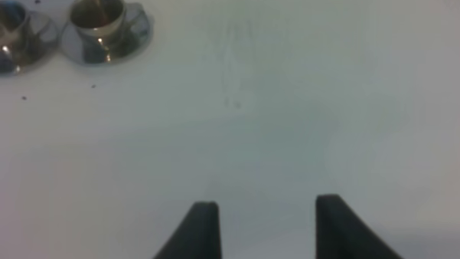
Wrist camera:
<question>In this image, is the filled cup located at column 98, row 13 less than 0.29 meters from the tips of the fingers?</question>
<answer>No</answer>
